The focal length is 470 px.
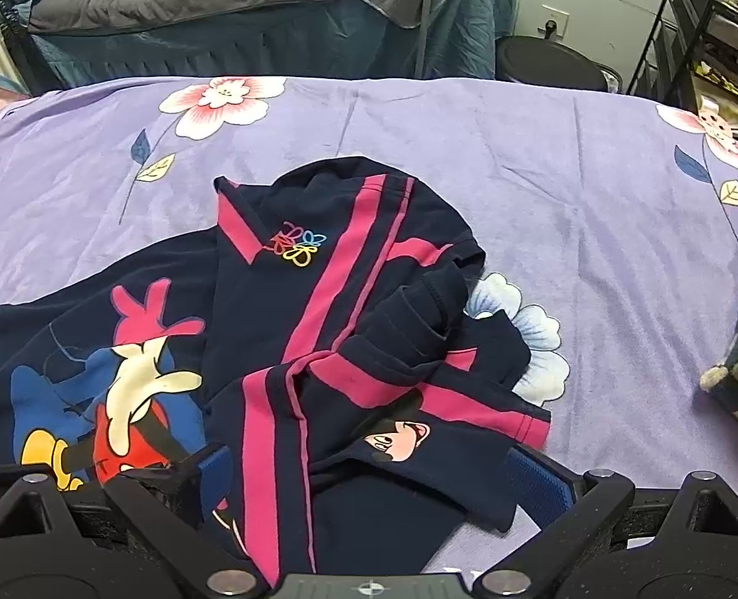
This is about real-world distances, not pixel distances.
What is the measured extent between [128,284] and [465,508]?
28.1cm

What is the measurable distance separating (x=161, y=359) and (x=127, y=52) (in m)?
0.972

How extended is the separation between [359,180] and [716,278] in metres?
0.331

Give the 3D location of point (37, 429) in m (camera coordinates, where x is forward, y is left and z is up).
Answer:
(0.260, 0.236, -0.086)

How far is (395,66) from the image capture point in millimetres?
902

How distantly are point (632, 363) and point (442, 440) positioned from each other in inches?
6.56

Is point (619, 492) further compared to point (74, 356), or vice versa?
point (74, 356)

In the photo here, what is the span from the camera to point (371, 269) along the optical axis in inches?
12.79

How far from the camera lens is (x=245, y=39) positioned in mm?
806

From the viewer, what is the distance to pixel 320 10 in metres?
0.743

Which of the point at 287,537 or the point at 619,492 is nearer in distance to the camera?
the point at 619,492

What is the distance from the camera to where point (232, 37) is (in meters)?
0.807

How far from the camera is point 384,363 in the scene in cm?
26.7

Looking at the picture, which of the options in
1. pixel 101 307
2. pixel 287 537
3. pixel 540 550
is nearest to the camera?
pixel 540 550

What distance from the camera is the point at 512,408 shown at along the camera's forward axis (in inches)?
10.51

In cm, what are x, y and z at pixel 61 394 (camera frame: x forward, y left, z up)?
(27.3, 21.8, -6.2)

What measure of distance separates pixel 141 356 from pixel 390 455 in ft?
0.588

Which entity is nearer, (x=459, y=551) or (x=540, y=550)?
(x=540, y=550)

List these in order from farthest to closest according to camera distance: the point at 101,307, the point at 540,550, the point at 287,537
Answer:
1. the point at 101,307
2. the point at 287,537
3. the point at 540,550

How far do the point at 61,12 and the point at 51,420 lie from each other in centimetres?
121.5

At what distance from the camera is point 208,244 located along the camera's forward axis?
34.3 centimetres

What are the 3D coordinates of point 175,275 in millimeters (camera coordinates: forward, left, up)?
(325, 143, 20)

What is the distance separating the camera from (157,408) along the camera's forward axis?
0.269 meters
